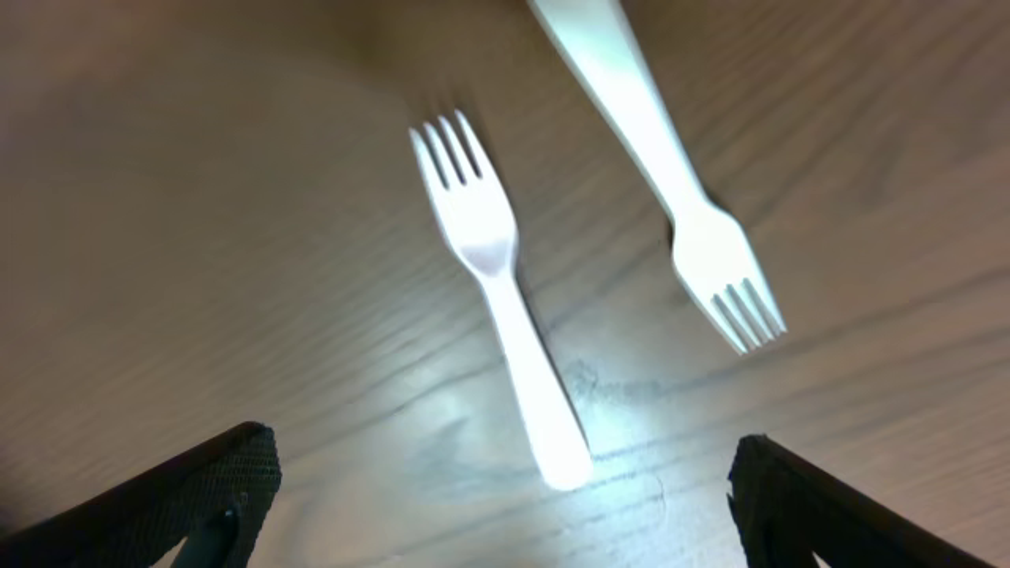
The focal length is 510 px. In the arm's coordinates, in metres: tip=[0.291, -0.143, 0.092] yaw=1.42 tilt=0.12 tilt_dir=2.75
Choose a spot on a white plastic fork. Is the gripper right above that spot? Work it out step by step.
White plastic fork: at (471, 207)
Going straight down, the gripper lands at: (493, 292)
Gap right in the image ≈ -0.008 m
Gap up in the image ≈ 0.032 m
Image right, in the arm's axes = (cos(yaw), sin(yaw)) = (cos(1.42), sin(1.42)) = (0.150, 0.989)
Image up, in the arm's axes = (-sin(yaw), cos(yaw)) = (-0.989, 0.150)
Move = gap right × image right + gap up × image up = -0.008 × (0.150, 0.989) + 0.032 × (-0.989, 0.150) = (-0.033, -0.003) m
Target = tip + move = (0.291, -0.143) + (-0.033, -0.003) = (0.258, -0.146) m
Distance to move = √((-0.033)² + (-0.003)²) = 0.033 m
Lined up (within 0.02 m)? 0.033 ≥ 0.02, so no
